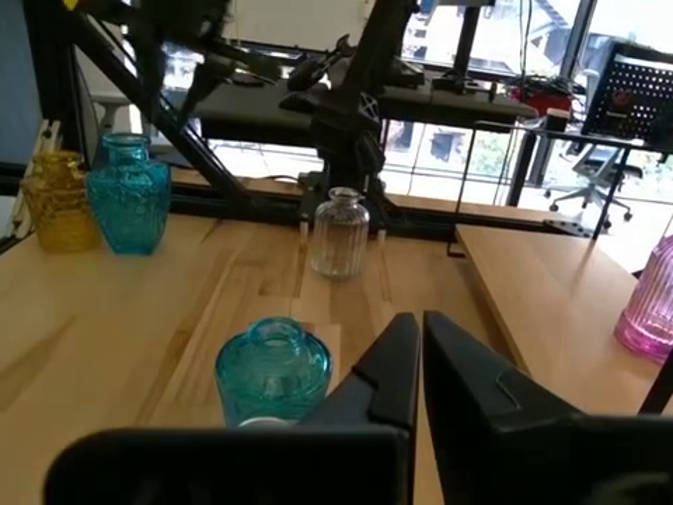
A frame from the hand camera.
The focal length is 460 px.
The distance from the camera to point [27, 359] comes out to 374 mm.
The distance between the lens and point [62, 56] is 560 mm.
The distance from the camera to point [94, 403] comes out to 341 mm.
The distance from the camera to point [174, 31] comes out to 413 mm.
The distance separating point [62, 56] and point [320, 27] is roughly 2795 mm.
